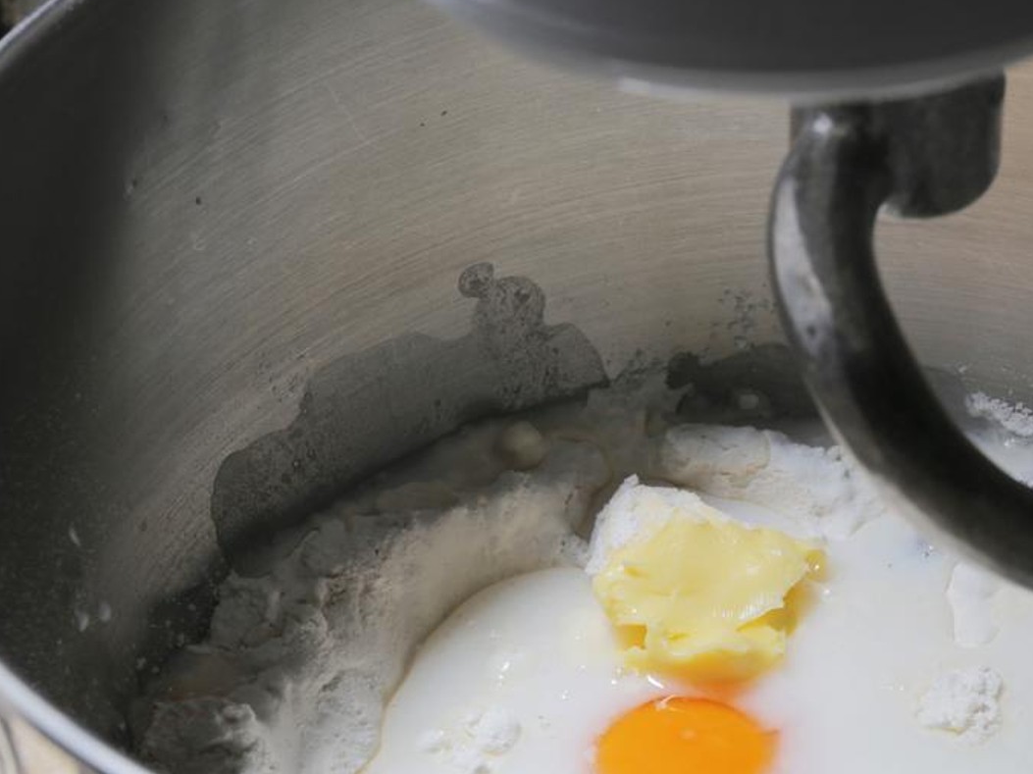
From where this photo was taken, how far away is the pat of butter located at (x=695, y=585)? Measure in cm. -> 63.8 centimetres.
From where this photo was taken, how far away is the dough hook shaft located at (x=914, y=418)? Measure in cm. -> 49.1 centimetres.
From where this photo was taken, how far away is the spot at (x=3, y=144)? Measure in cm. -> 57.9 centimetres.
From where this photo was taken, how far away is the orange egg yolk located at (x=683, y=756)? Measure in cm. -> 61.5 centimetres.
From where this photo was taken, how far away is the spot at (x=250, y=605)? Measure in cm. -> 65.2 centimetres.
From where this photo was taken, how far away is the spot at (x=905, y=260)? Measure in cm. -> 69.4 centimetres.
